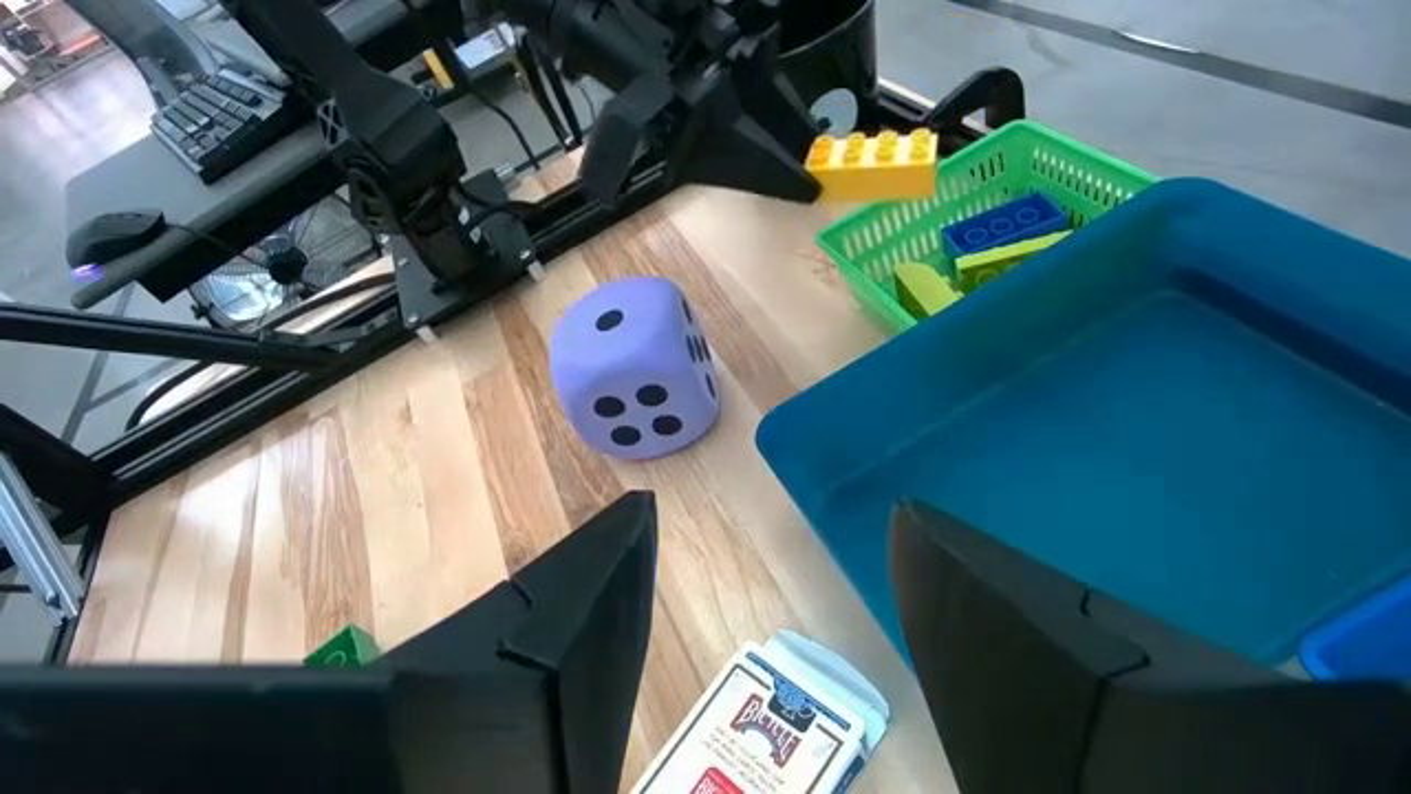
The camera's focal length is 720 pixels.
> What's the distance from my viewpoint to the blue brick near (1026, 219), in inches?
16.8
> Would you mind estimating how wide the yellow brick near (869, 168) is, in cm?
3.3
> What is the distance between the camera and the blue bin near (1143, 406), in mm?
346
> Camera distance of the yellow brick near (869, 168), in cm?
34.9
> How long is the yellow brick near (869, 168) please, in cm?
6.4
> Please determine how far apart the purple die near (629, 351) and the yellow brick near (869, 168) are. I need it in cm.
15.2
